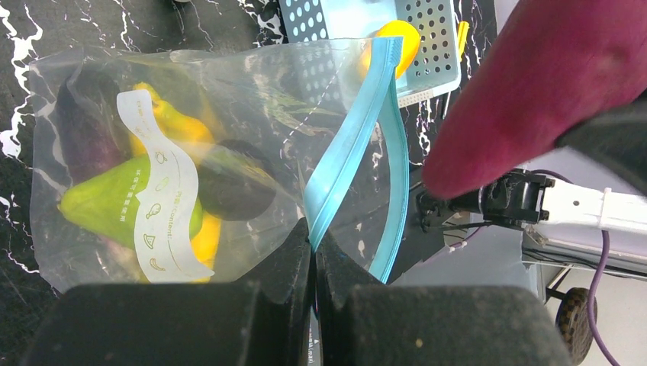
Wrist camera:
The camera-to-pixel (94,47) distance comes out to 10.6 inches.
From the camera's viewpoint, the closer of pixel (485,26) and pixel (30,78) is pixel (30,78).
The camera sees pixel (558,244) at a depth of 29.8 inches.
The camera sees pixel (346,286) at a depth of 3.0 inches.
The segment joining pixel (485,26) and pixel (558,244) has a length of 20.5 inches.
